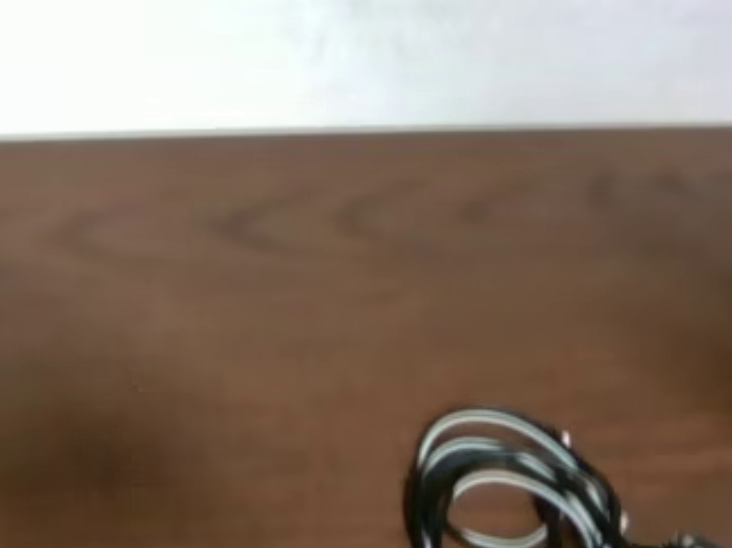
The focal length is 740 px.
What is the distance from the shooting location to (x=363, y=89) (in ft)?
1.987

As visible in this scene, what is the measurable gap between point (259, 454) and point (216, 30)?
0.975 feet

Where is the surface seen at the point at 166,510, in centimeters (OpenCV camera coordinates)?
(-10.6, 12.5, 37.4)

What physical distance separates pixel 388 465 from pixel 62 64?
1.134 feet

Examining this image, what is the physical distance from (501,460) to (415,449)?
5.0cm

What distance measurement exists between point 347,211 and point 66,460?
0.921ft

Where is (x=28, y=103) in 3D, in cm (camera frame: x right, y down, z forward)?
(-23.9, -12.1, 50.7)

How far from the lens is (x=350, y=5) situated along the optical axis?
543 mm

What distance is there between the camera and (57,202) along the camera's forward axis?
0.493m

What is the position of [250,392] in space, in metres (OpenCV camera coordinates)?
(-0.070, 0.072, 0.437)

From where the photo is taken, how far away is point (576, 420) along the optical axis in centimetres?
49.2

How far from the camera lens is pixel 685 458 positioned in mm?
497

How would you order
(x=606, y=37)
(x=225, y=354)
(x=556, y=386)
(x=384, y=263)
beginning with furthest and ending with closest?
1. (x=606, y=37)
2. (x=384, y=263)
3. (x=556, y=386)
4. (x=225, y=354)

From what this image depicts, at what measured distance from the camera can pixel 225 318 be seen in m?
0.468

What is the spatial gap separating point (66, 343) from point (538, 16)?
44.0 centimetres

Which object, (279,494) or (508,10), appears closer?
(279,494)

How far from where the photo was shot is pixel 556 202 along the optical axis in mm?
642

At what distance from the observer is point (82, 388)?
40.8cm

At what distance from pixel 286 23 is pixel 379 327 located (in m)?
0.228

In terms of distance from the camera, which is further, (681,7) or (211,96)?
(681,7)

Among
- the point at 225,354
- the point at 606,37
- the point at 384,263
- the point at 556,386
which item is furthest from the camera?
the point at 606,37

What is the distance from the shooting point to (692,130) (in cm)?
78.1

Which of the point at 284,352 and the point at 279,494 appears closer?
the point at 279,494
